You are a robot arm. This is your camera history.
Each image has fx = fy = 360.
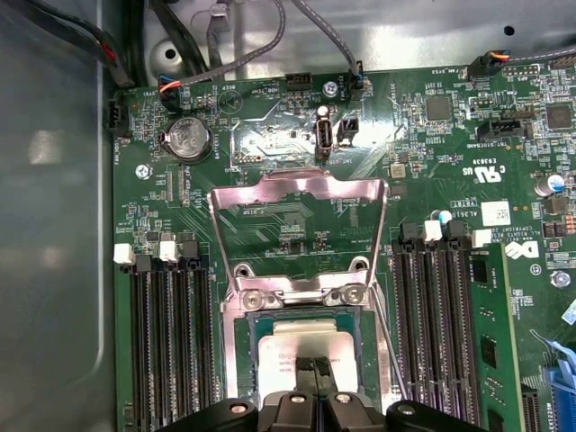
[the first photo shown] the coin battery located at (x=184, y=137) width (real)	2.2 cm
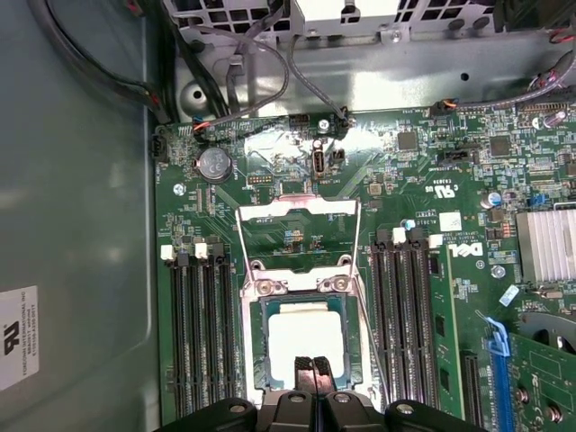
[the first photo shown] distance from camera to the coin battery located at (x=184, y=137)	17.0 cm
